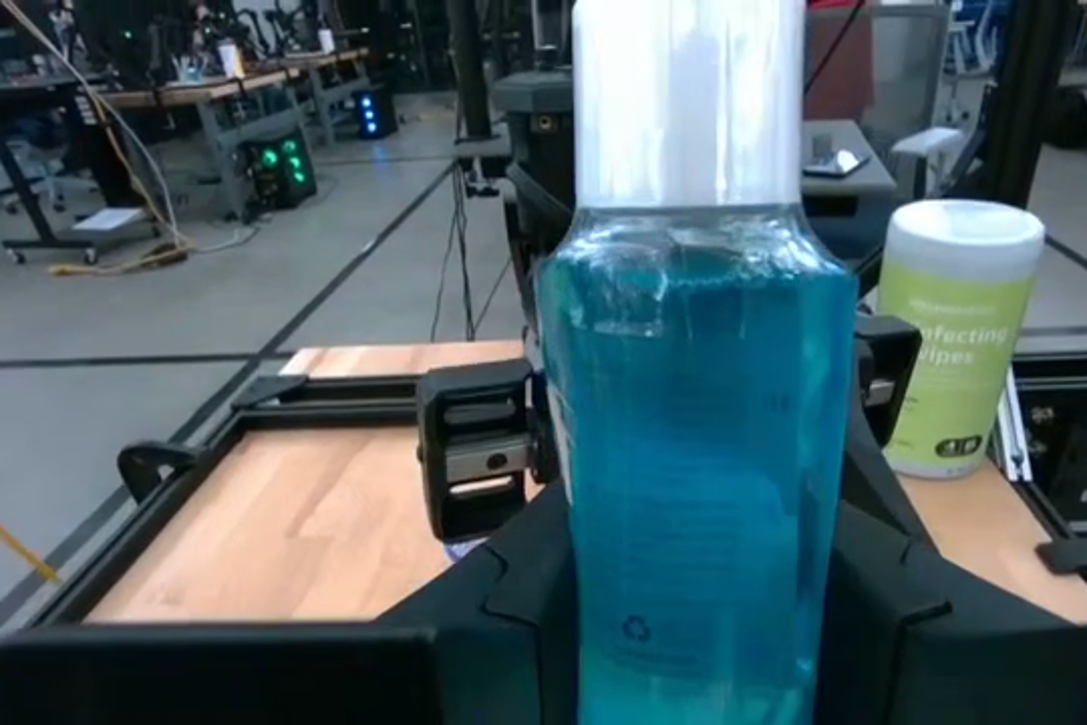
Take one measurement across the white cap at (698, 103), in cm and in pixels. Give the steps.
Real span ≈ 2.6 cm
Endpoints: (574, 103), (800, 103)
Span in pixels = 800 - 574 = 226 px
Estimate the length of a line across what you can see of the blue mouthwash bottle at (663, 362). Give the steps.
Real span ≈ 3.3 cm
Endpoints: (546, 362), (850, 362)
Span in pixels = 850 - 546 = 304 px
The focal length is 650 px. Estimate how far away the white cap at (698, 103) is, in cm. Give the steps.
Distance from the camera = focal length × real span / span in pixels = 650 × 2.6 / 226 = 7.5 cm
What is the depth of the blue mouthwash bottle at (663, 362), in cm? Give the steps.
Distance from the camera = focal length × real span / span in pixels = 650 × 3.3 / 304 = 7.1 cm
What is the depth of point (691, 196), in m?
0.072
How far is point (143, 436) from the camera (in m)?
2.217
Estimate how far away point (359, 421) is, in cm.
66.5
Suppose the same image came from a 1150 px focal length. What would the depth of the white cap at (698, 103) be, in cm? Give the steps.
Distance from the camera = focal length × real span / span in pixels = 1150 × 2.6 / 226 = 13.2 cm
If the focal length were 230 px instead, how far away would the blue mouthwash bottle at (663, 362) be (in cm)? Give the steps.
Distance from the camera = focal length × real span / span in pixels = 230 × 3.3 / 304 = 2.5 cm
